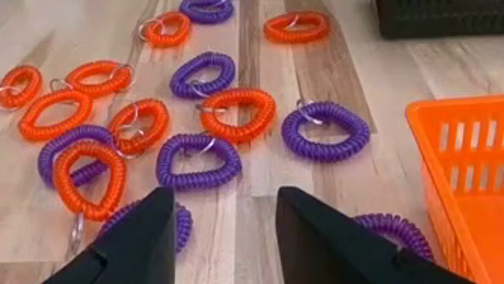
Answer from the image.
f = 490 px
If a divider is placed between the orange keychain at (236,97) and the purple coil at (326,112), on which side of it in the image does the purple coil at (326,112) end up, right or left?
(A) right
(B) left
(A)
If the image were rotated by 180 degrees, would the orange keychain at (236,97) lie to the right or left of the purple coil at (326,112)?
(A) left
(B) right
(B)
